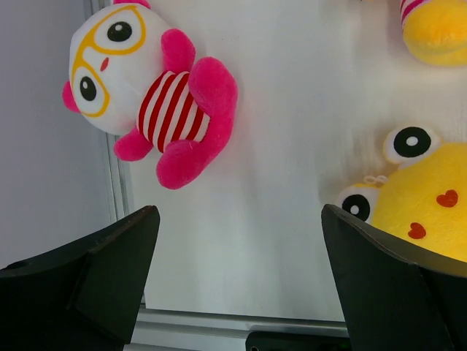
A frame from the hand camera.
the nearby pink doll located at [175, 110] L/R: left
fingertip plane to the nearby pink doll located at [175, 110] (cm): 12.0
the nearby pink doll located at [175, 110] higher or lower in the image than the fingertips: higher
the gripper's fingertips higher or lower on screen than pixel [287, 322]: higher
